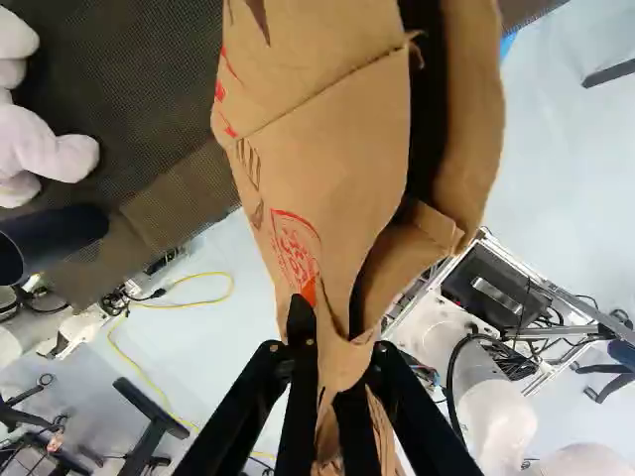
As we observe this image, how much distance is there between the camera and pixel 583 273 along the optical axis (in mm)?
1159

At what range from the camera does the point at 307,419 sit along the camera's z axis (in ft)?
0.298

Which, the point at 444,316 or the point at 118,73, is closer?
the point at 118,73

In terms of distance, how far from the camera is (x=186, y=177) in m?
0.416

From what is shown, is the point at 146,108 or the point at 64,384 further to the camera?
the point at 64,384

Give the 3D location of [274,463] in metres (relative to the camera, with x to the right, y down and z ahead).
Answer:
(-0.379, 1.552, 1.678)

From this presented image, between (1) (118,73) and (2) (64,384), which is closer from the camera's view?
(1) (118,73)

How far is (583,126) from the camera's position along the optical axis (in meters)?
0.927

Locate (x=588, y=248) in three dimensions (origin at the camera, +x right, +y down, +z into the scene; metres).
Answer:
(1.274, 0.000, 1.114)

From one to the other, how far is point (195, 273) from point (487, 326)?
47.93 inches

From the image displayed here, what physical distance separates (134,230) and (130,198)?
0.200ft

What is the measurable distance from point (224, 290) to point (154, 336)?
20.96 inches

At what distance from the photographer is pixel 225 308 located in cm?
125.3

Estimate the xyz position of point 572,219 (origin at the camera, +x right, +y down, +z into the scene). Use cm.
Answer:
(114.0, -13.3, 106.7)

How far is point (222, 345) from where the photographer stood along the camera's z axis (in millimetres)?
1340

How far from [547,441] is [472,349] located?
6.507 feet

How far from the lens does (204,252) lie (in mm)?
1142

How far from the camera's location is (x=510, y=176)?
1.002m

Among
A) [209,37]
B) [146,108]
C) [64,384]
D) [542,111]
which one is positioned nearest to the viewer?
[209,37]

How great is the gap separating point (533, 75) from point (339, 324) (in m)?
1.291

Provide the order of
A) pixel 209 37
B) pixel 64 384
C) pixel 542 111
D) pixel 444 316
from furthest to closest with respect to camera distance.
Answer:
pixel 64 384
pixel 542 111
pixel 444 316
pixel 209 37

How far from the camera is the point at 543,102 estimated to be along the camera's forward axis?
0.898 metres

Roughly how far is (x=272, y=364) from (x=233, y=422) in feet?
0.098
